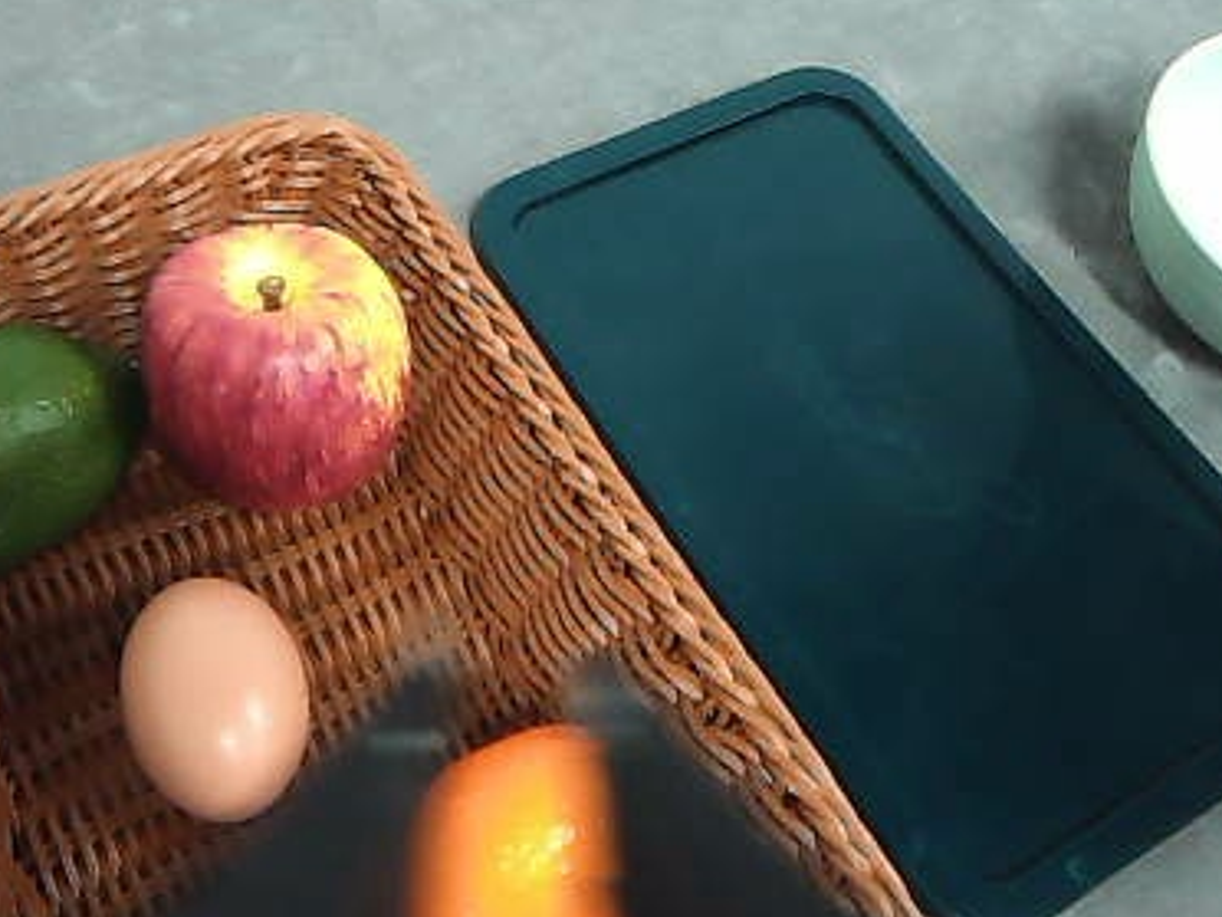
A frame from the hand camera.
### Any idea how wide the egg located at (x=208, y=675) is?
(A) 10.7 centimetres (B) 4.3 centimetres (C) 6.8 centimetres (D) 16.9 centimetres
B

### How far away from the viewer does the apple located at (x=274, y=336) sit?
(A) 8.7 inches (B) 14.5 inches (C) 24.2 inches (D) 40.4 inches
B

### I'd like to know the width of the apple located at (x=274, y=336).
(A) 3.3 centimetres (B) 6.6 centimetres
B

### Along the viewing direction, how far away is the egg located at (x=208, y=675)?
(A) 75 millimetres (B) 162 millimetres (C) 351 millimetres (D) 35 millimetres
C

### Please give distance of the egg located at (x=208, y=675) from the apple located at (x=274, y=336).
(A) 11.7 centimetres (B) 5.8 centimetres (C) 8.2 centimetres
C

